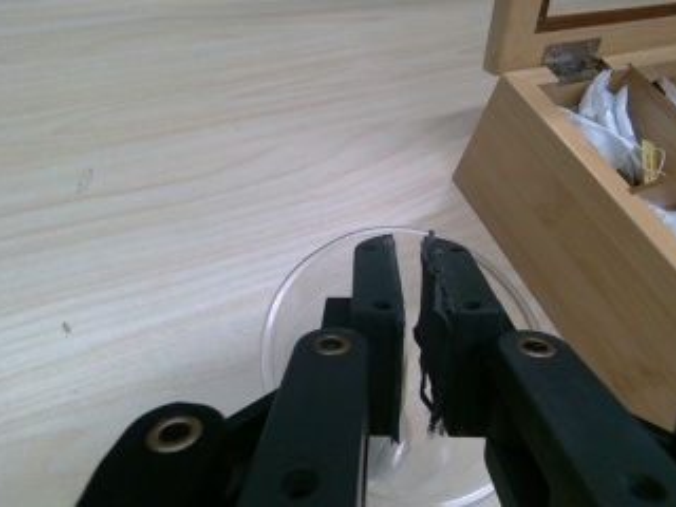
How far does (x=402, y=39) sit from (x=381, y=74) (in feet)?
0.174

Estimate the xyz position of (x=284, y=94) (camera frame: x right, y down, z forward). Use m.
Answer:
(-0.034, -0.102, 0.295)

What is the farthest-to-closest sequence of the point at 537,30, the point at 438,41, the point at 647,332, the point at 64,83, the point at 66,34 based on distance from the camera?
the point at 438,41 > the point at 66,34 > the point at 64,83 > the point at 537,30 > the point at 647,332

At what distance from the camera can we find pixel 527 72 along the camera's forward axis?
213mm

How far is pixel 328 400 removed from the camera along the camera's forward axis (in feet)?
0.198

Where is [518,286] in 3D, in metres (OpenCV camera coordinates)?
(0.095, 0.017, 0.234)

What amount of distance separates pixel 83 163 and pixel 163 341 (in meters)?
0.112

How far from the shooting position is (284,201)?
247mm

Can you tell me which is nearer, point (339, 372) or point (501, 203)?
point (339, 372)

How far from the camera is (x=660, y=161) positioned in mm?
218

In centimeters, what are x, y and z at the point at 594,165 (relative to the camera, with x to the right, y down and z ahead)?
(10.6, -3.6, 18.2)

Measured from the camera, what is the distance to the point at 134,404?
0.601ft

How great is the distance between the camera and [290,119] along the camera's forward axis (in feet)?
0.928

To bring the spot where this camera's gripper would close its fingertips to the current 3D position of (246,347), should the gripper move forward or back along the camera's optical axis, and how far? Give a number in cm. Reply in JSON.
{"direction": "forward", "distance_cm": 8.8}

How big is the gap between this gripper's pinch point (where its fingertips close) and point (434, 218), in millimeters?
148

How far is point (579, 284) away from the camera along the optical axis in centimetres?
20.0

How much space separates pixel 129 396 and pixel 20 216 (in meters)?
0.107

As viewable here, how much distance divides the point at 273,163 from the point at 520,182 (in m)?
0.133

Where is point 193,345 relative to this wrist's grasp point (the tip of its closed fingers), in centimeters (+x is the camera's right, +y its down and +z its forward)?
(-7.8, 3.1, 8.6)

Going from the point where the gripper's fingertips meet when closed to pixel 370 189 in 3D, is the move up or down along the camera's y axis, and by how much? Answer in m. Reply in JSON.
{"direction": "up", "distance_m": 0.044}

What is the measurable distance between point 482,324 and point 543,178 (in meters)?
0.153

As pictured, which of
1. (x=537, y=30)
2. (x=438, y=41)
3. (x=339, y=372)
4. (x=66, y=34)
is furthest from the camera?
(x=438, y=41)

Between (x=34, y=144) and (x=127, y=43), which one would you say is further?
(x=127, y=43)

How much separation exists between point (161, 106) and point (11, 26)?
0.116 meters

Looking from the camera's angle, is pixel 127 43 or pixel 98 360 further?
pixel 127 43

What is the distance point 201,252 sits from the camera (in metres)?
0.224

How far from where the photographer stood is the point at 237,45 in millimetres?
318
